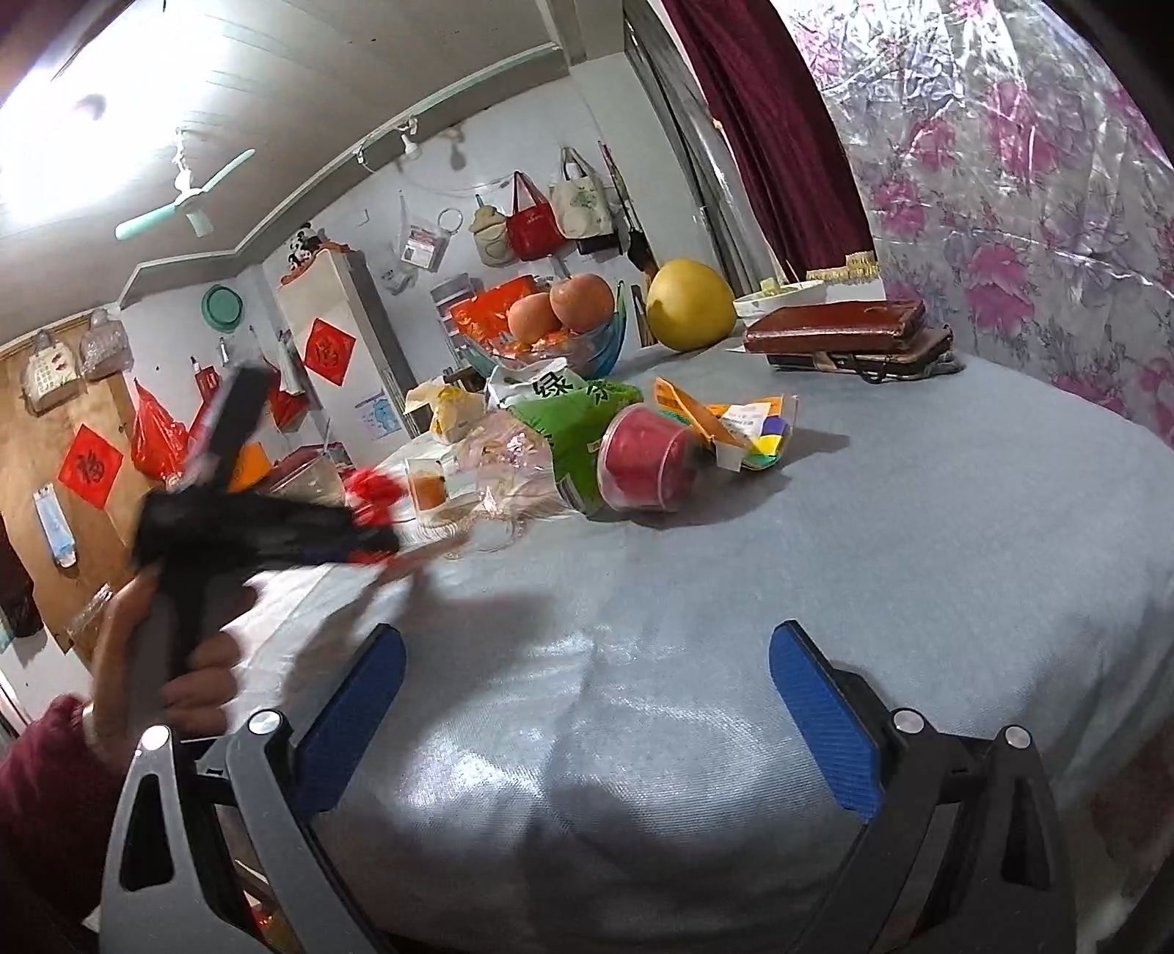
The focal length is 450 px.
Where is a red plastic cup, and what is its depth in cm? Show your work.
Location: (646, 468)
Endpoints: (646, 509), (649, 407)
Span in the image = √((649 − 646)² + (509 − 407)²) = 102 px
Actual span ≈ 5.0 cm
Distance from the camera = focal length × actual span ÷ span in the image = 450 × 5.0 ÷ 102 = 22.1 cm
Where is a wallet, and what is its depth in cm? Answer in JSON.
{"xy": [845, 326], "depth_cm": 27.7}
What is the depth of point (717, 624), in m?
0.140
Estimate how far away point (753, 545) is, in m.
0.168
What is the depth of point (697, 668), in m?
0.126
